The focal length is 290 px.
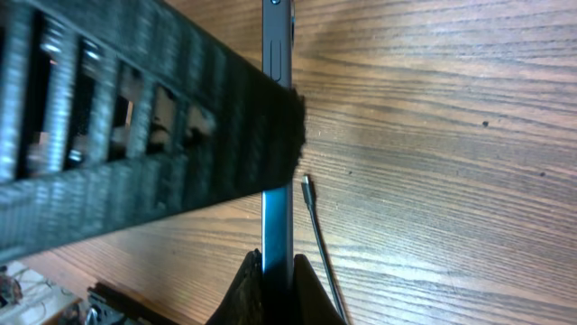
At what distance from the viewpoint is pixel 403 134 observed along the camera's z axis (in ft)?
0.75

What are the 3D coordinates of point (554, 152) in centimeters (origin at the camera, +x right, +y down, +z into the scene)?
(17.7, -0.6, 19.2)

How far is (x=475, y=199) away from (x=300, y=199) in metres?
0.14

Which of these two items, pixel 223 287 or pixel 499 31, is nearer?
pixel 499 31

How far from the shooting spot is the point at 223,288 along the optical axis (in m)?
0.35

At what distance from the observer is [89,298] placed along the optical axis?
45.4 cm

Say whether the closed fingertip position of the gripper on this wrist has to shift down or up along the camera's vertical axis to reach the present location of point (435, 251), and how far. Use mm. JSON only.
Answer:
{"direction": "down", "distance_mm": 39}

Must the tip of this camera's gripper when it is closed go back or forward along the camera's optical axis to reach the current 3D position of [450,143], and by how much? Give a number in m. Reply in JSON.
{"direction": "forward", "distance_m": 0.122}

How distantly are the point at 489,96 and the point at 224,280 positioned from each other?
321 millimetres

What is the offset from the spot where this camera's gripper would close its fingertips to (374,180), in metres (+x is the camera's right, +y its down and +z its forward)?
(0.075, -0.018, 0.152)

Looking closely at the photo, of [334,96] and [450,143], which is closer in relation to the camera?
[450,143]

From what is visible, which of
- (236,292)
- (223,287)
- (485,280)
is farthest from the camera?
(223,287)

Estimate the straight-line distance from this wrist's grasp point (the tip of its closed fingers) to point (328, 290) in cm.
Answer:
22.1

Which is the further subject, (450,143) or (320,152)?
(320,152)

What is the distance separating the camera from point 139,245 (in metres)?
0.41

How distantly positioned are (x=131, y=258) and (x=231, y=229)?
0.20 meters

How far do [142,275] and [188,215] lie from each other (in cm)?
15.1

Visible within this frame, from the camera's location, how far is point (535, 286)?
0.700 ft

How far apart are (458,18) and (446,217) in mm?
145

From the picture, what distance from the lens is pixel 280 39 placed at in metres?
0.08

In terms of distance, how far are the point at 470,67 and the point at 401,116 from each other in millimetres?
55

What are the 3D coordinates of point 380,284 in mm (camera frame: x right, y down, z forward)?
(86, 113, 266)

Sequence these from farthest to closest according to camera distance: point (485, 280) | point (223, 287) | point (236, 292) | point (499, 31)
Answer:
point (223, 287)
point (485, 280)
point (499, 31)
point (236, 292)

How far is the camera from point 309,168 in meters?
0.27

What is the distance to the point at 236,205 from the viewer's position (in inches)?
12.50

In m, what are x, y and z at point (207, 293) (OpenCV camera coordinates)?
(-0.099, 0.168, 0.368)

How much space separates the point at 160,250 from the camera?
0.39 metres
